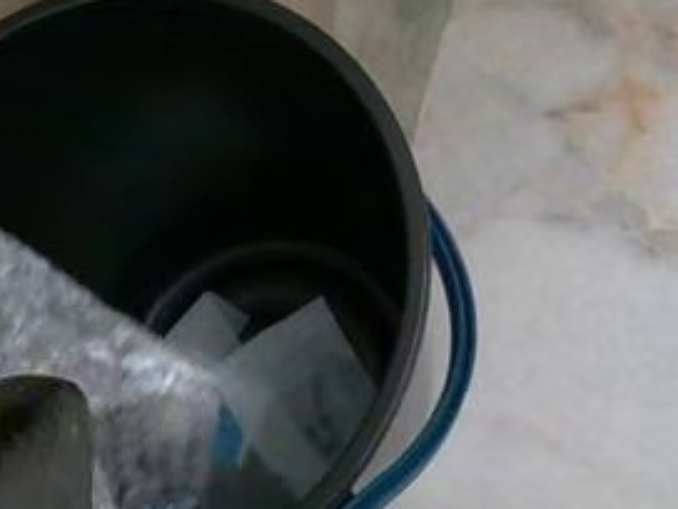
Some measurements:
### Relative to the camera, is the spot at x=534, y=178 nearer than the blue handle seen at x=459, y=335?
no

